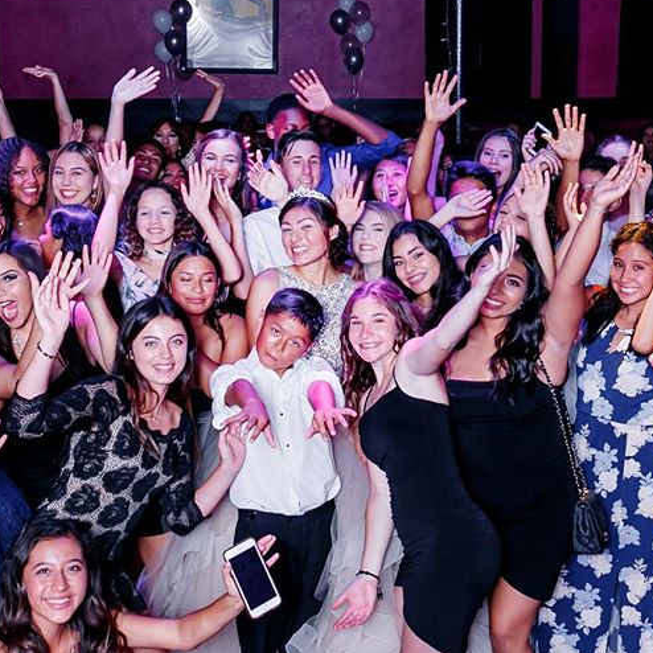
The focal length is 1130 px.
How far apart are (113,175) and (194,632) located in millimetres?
1782

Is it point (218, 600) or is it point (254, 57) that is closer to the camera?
point (218, 600)

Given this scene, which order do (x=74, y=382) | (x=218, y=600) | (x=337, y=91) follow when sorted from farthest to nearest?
(x=337, y=91) → (x=74, y=382) → (x=218, y=600)

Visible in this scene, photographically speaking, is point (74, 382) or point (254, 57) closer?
point (74, 382)

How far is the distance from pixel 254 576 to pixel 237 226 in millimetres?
1721

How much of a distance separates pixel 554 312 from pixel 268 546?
3.49ft

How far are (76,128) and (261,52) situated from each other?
23.7 feet

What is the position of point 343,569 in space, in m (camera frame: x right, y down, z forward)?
(0.05, 0.74, 3.47)

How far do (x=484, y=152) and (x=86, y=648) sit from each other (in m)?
2.85

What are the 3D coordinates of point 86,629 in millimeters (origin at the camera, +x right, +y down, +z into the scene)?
(-625, 791, 2961)

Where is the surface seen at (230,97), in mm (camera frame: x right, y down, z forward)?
(-1099, -2630, 12974)

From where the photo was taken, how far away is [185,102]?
1274 cm

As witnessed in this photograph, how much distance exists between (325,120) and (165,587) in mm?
6459

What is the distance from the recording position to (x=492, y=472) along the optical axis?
10.5ft

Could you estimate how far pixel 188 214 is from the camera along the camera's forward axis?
422 cm

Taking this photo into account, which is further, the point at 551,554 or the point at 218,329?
the point at 218,329

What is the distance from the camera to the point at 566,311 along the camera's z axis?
10.8ft

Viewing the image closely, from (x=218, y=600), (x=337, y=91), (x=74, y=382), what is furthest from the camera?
(x=337, y=91)

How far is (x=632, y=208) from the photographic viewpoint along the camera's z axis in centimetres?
416

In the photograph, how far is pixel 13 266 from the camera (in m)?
3.53

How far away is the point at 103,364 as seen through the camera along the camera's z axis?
3690 mm

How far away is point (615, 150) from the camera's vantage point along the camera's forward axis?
5.03m

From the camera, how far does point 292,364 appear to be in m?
3.46
